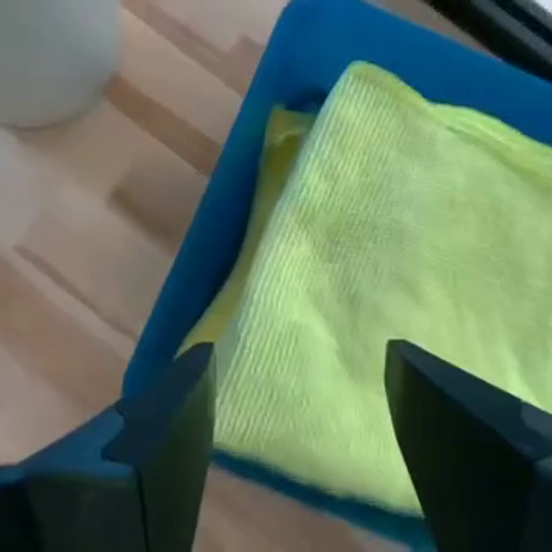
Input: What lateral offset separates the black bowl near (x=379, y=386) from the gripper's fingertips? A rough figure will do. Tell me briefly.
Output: The camera can't see the black bowl from here.
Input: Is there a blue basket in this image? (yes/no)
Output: yes
